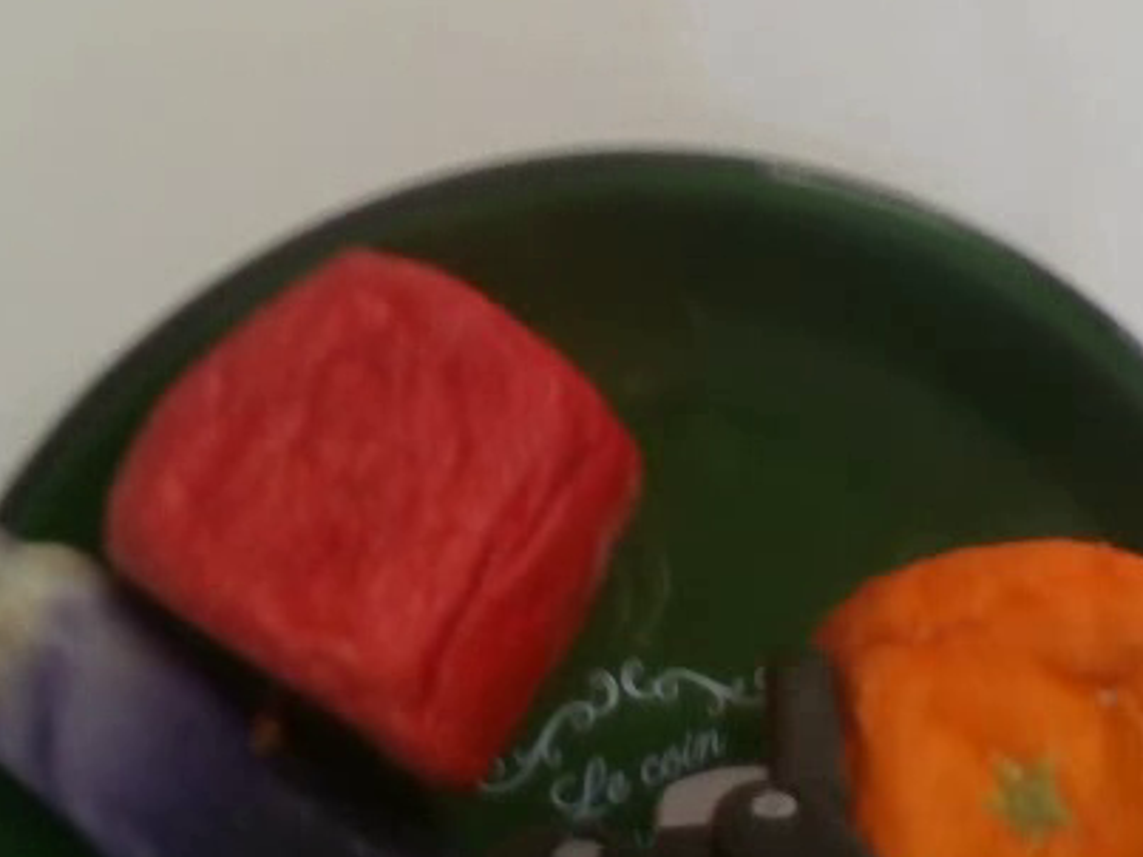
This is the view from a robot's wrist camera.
A guess about which side of the eggplant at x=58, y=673 the red block at x=378, y=495 is on turned out correct. Which side was guessed, left or right?
A: right B: left
A
To put the eggplant dead centre, is aiming the camera a bit more to the right the correct fix?
A: yes B: no
B
Suppose the image were accidentally flipped left-to-right. On which side of centre would the red block at x=378, y=495 then be, left or right?
A: left B: right
B
To spot the green plate at x=857, y=390 near the end of an edge-to-edge sweep of the photo, should the sweep begin at the right or left edge?
A: right B: left
B
